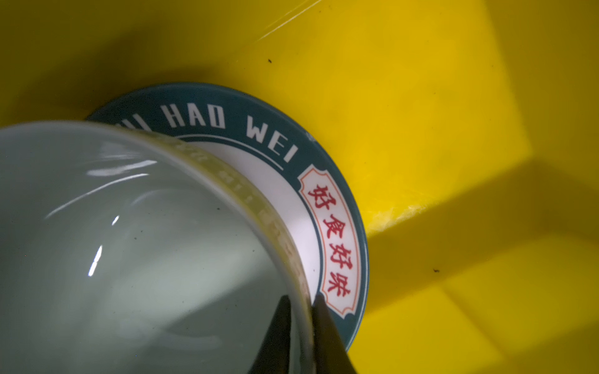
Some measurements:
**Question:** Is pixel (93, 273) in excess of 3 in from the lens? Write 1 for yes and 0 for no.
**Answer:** 1

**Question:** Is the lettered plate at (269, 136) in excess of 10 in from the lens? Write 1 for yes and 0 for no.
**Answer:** 0

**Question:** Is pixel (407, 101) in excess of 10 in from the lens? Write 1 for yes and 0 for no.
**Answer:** 0

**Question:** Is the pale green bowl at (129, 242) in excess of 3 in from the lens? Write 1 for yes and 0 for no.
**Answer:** 1

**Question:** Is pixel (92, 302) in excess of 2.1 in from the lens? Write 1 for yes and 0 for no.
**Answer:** 1

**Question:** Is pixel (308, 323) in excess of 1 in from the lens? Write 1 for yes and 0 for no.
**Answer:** 1

